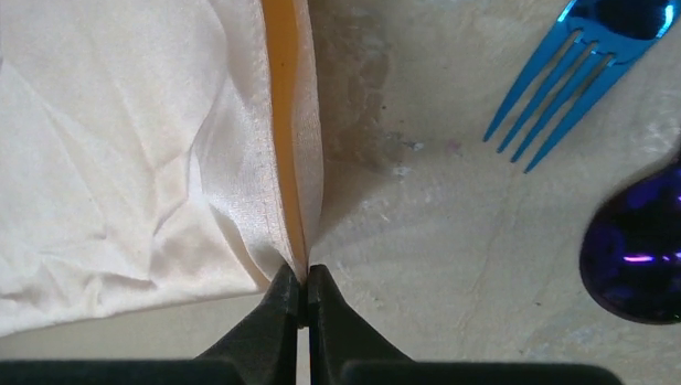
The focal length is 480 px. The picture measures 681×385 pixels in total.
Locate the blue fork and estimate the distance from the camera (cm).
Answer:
(595, 45), 13.8 cm

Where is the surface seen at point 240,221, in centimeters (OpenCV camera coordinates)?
(-4.0, 1.1, 18.7)

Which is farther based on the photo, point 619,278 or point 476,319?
point 476,319

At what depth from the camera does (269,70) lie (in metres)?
0.164

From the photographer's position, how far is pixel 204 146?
7.56 inches

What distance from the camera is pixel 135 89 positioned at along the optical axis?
0.197 metres

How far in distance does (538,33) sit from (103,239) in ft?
0.727

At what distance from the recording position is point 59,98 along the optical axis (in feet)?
0.705

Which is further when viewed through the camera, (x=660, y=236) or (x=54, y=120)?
(x=54, y=120)

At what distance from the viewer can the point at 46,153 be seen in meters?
0.234

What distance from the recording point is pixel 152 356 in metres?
0.281

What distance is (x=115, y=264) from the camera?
251 mm

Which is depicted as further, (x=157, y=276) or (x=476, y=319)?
(x=157, y=276)

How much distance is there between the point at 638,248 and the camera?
0.511 ft

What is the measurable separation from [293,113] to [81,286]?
0.194 meters

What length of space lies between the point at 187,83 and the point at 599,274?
0.164 meters

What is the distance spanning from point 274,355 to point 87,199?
0.200 meters

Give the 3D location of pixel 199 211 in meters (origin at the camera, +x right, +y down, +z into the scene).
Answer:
(-0.062, 0.008, 0.207)

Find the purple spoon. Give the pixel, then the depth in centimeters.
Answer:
(663, 244), 15.3 centimeters
